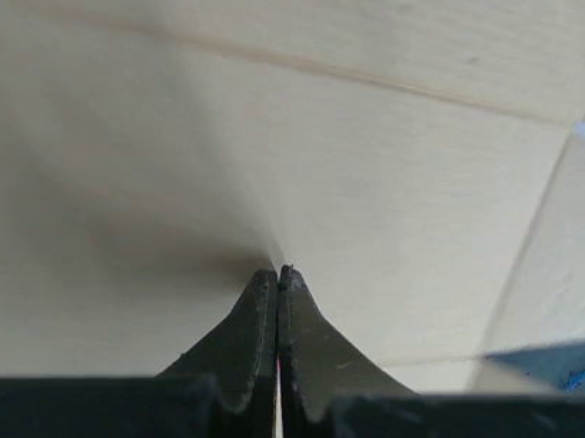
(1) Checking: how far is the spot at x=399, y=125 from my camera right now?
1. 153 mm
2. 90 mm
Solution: 1
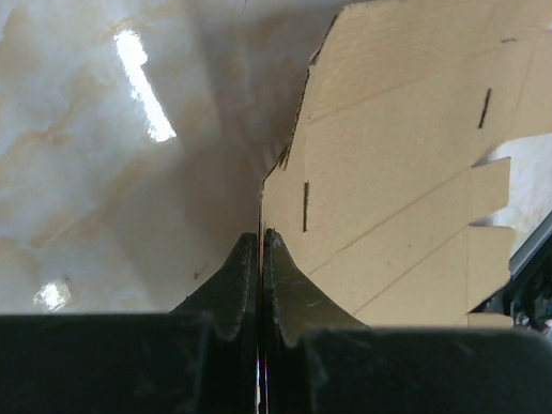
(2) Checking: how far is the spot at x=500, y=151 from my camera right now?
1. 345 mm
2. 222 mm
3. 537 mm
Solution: 1
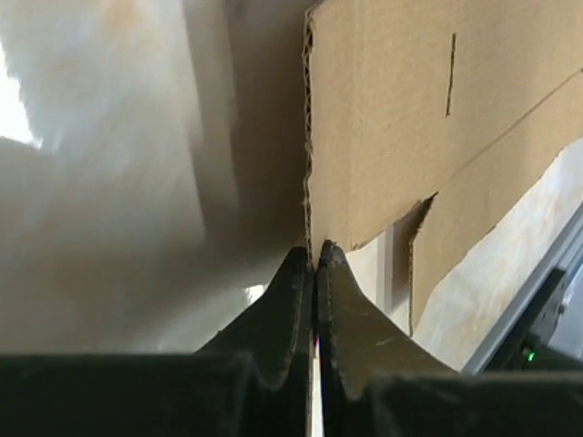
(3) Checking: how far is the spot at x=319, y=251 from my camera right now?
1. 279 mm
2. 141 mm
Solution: 2
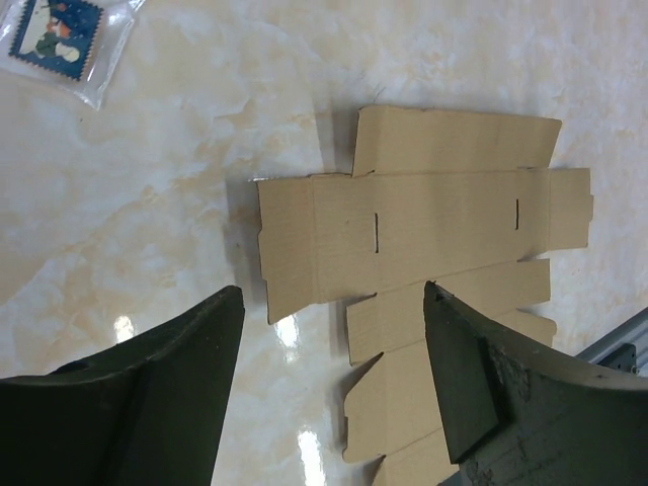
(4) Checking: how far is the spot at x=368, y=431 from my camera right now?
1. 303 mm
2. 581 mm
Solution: 1
